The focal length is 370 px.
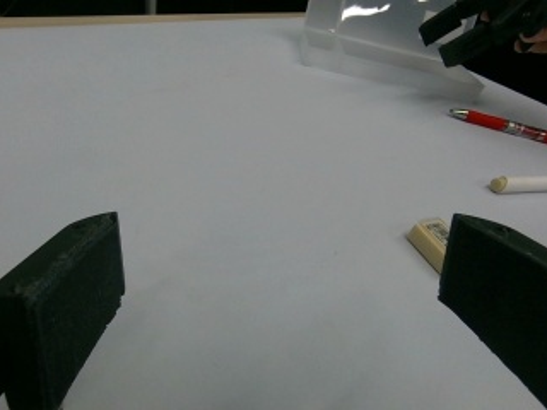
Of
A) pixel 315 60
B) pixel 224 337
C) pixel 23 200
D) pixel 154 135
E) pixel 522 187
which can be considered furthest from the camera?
pixel 315 60

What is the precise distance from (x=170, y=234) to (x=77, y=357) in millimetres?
121

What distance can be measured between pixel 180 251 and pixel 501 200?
0.807 feet

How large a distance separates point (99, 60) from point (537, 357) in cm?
35.7

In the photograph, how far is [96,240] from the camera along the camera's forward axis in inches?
3.04

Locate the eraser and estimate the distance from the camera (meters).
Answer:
(428, 240), 0.215 meters

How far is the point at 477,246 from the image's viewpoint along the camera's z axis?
0.291 feet

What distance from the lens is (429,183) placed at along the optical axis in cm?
28.5

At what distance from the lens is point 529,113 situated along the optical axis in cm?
45.9

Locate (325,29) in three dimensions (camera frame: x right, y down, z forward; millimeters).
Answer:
(65, -221, 472)

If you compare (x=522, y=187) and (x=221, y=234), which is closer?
(x=221, y=234)

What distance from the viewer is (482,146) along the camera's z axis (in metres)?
0.361

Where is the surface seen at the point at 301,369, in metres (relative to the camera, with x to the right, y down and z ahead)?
(0.011, 0.067, 0.151)

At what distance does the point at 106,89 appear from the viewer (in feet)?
0.930

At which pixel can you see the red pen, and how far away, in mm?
(522,130), 393 mm

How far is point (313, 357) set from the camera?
0.514ft

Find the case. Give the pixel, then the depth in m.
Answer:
(385, 52), 0.484 m

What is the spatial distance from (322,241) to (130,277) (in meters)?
0.104

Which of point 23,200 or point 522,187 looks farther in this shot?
point 522,187

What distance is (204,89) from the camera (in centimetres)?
32.0
